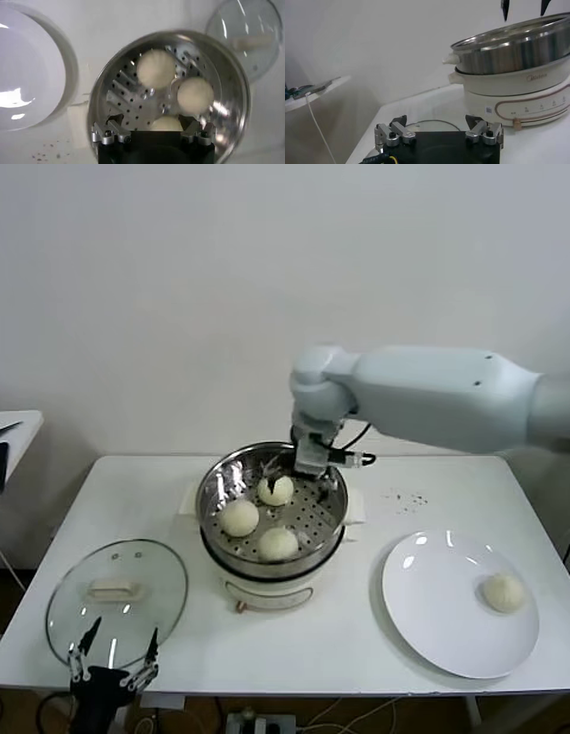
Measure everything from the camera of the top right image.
> How far off is the steamer at (516, 67) from whoever took this picture? Answer in a sentence.
The distance between the camera and the steamer at (516, 67) comes out to 29.2cm.
> Please give distance of point (544, 85) from the steamer at (516, 67). Answer in a sentence.
The segment joining point (544, 85) and the steamer at (516, 67) has a length of 7.3cm.
> Which one is more distant from the lens: point (391, 106) or point (544, 85)? Answer in a sentence.
From the camera's viewpoint, the farther of point (391, 106) and point (544, 85) is point (391, 106).
